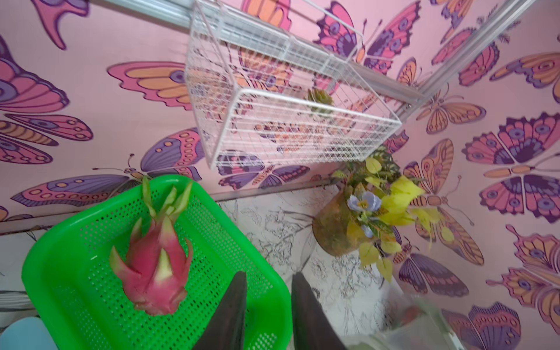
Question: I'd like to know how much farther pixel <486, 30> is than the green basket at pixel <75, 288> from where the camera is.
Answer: Depth difference is 6.7 inches.

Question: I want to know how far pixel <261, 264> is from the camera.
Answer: It's roughly 15.4 inches from the lens.

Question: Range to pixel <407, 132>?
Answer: 25.8 inches from the camera.

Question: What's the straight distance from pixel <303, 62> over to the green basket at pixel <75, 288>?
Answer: Close to 19.6 inches.

